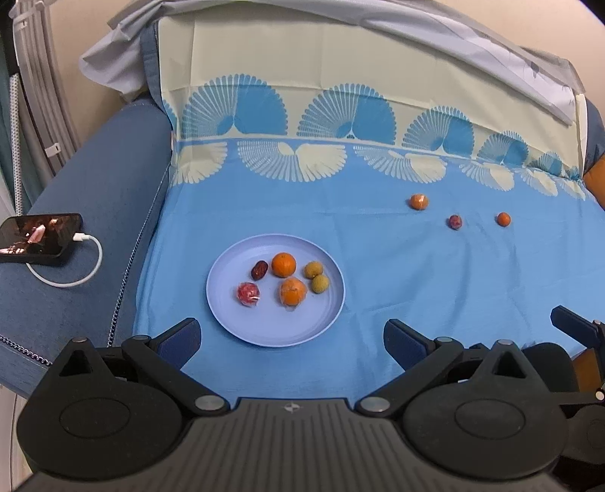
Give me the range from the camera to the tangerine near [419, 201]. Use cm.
The depth is 55.7 cm.
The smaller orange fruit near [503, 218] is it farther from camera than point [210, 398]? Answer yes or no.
yes
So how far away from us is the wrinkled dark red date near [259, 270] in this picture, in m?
Roughly 0.423 m from the viewpoint.
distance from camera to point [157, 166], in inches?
That's 20.6 in.
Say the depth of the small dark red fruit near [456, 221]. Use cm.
Maybe 52.9 cm.
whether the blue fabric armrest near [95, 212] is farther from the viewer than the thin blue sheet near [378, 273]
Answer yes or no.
no
